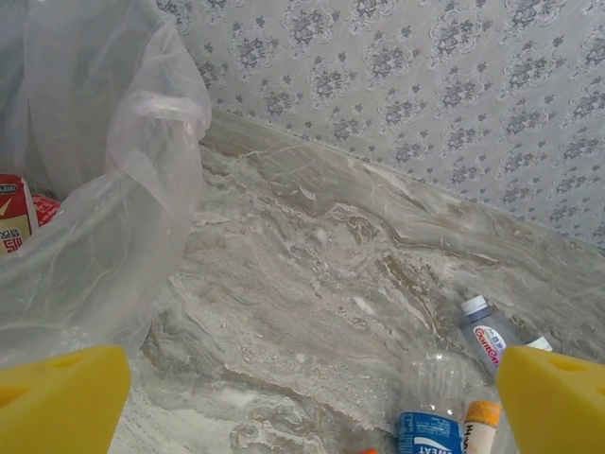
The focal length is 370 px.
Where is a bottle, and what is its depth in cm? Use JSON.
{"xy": [488, 330], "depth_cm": 48.1}
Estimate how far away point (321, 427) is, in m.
0.394
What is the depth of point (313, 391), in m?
0.411
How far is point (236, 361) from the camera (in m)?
0.397
